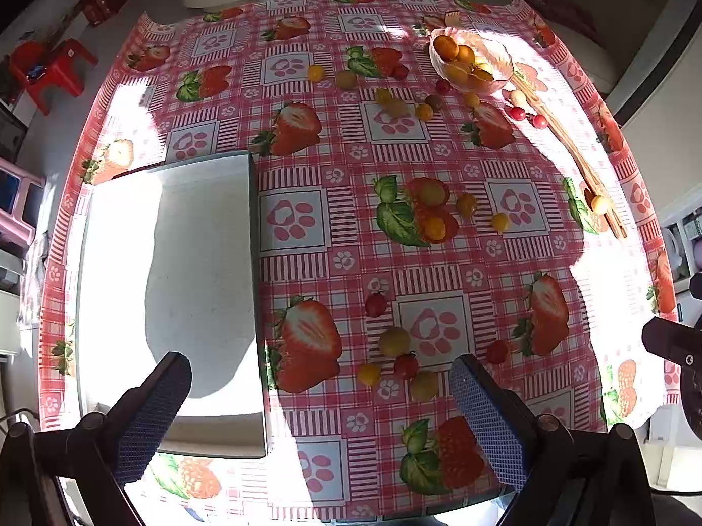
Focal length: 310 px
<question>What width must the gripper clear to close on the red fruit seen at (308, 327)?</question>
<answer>about 4.8 cm</answer>
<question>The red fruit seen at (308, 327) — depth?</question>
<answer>about 27.8 cm</answer>
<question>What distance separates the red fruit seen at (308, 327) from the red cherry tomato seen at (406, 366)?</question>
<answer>about 9.5 cm</answer>
